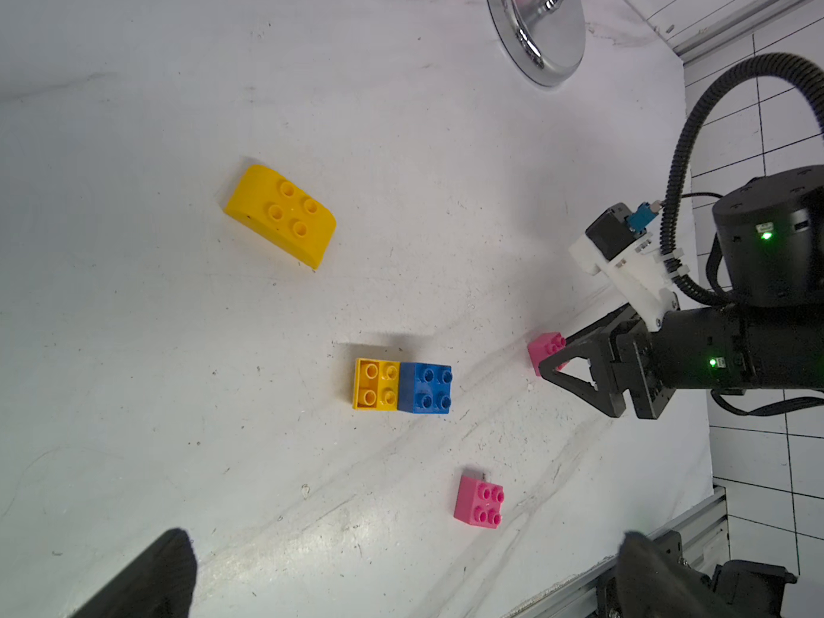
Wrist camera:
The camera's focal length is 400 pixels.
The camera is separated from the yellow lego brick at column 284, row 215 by 238 millimetres.
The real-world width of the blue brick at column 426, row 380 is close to 36 millimetres.
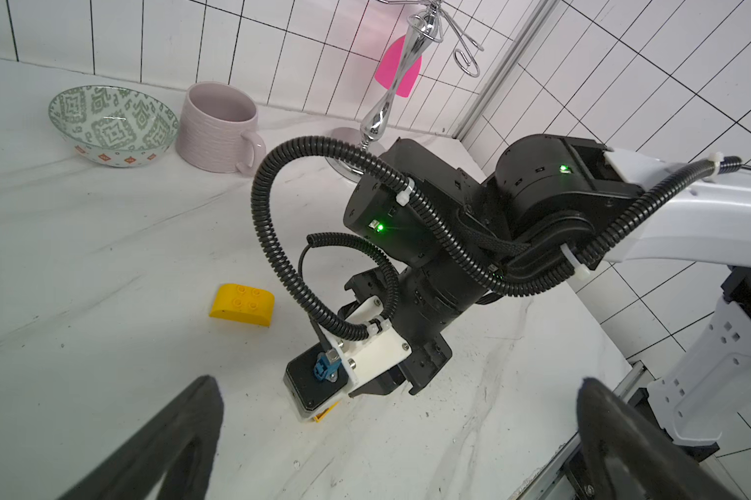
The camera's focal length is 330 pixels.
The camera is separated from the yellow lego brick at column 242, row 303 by 365 millimetres.
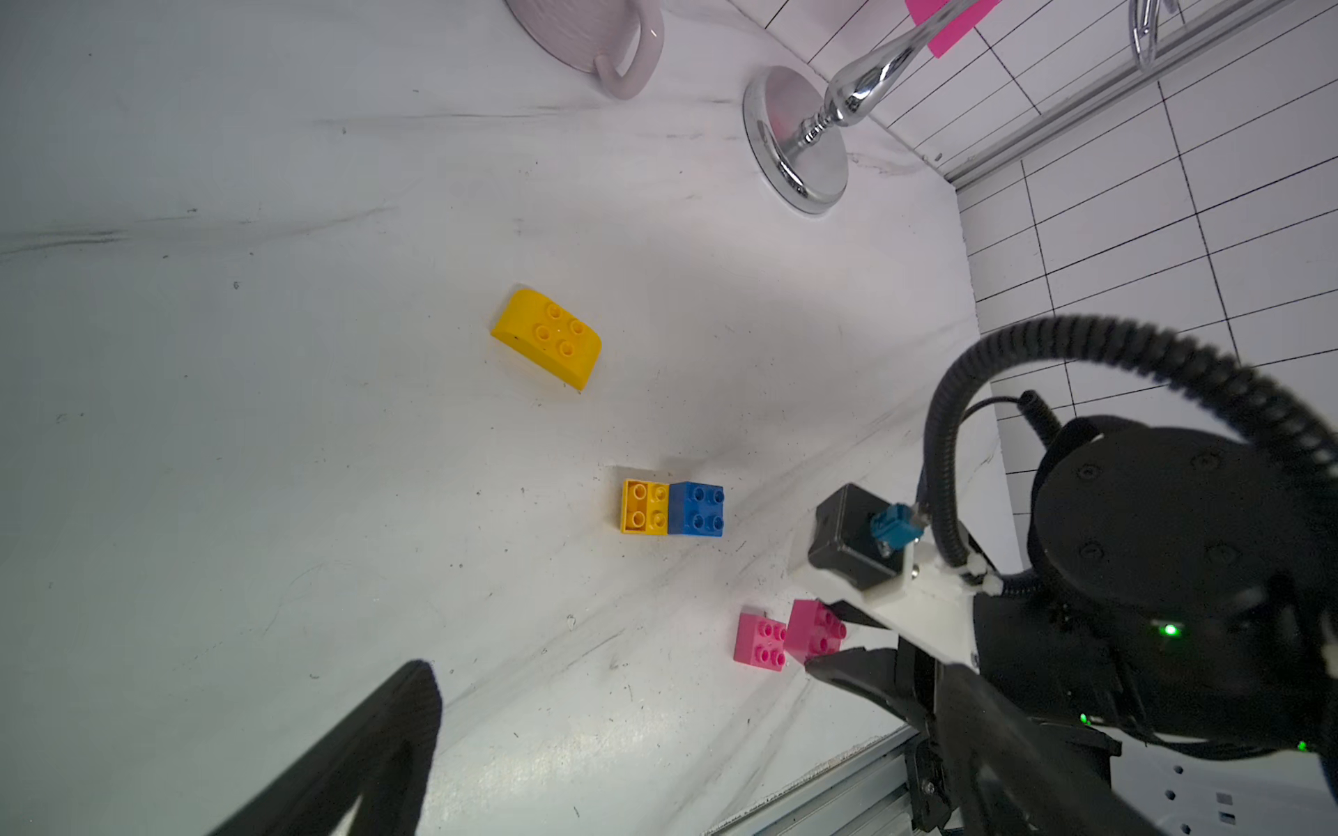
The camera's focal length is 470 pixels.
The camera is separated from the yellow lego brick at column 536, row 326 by 278 millimetres.
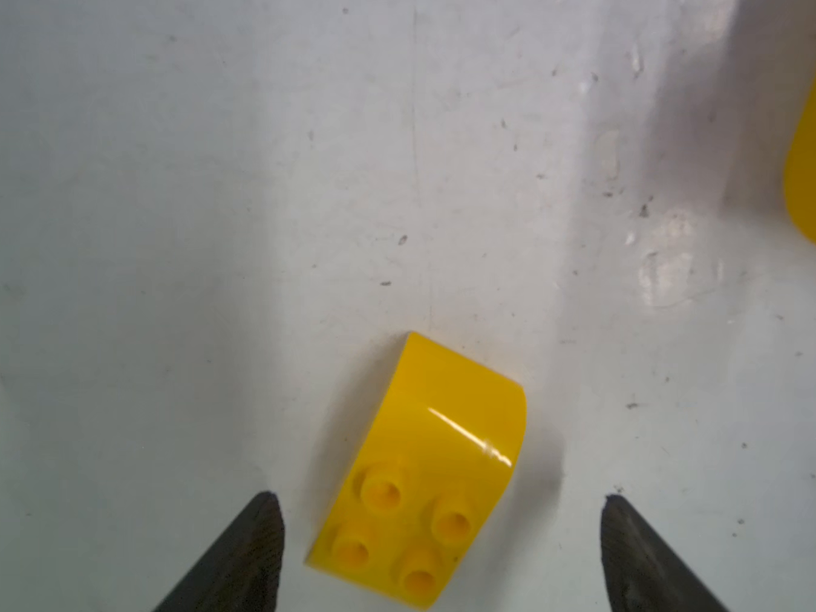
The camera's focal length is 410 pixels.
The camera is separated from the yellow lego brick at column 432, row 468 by 80 millimetres.
